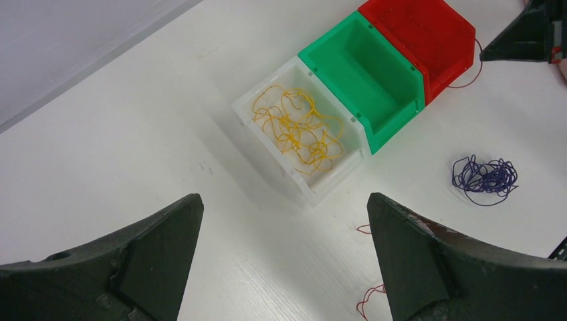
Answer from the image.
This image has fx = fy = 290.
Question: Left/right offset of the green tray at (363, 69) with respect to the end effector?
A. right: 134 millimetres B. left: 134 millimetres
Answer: A. right: 134 millimetres

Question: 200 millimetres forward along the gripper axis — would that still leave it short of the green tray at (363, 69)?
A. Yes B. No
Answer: A. Yes

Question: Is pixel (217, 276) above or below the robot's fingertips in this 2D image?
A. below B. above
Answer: A. below

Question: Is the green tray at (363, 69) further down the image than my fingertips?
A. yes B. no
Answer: B. no

